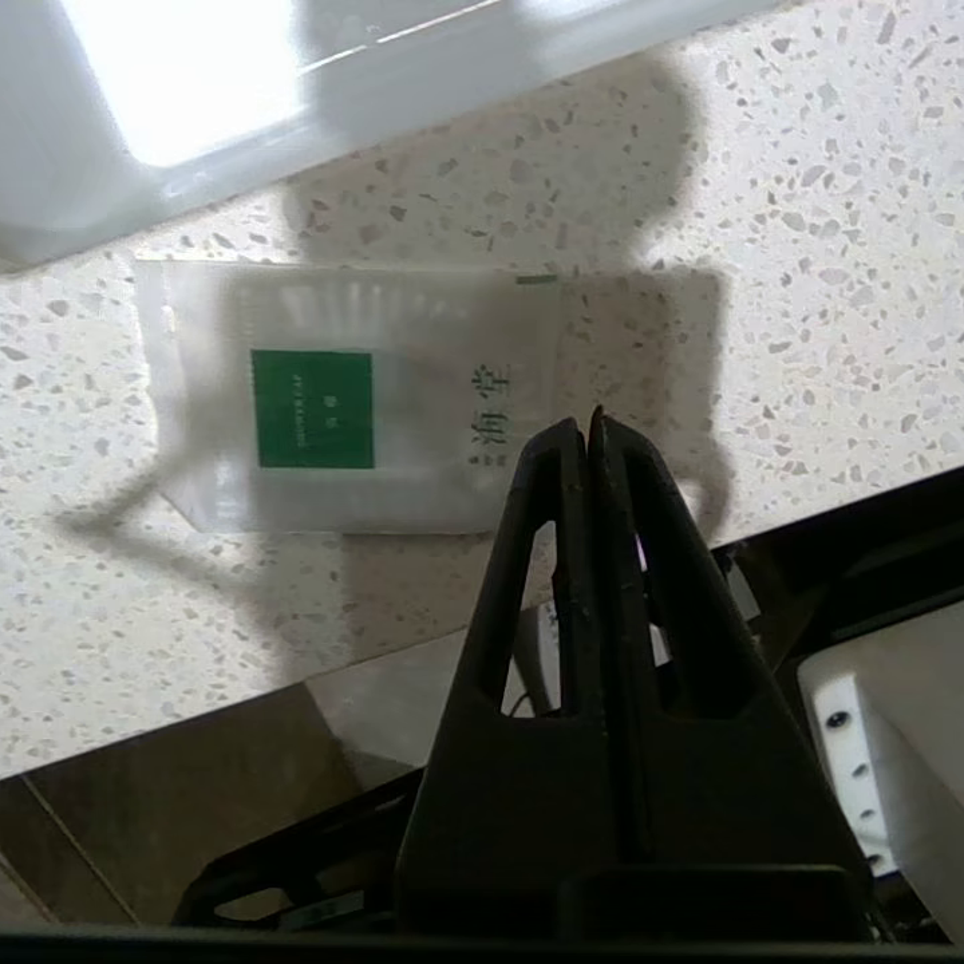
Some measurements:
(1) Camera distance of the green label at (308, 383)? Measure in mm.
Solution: approx. 208 mm
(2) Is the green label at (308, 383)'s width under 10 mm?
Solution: no
